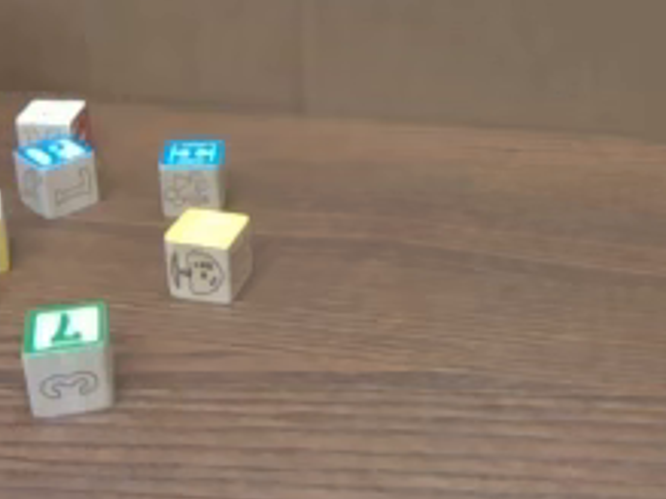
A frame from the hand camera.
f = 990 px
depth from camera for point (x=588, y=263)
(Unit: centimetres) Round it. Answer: 48 cm.
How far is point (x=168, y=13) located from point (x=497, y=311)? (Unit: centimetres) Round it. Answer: 32 cm.
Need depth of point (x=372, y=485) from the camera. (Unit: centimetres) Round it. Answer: 36 cm.
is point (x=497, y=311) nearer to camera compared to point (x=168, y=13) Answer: Yes.
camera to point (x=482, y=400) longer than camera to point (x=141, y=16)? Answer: No.
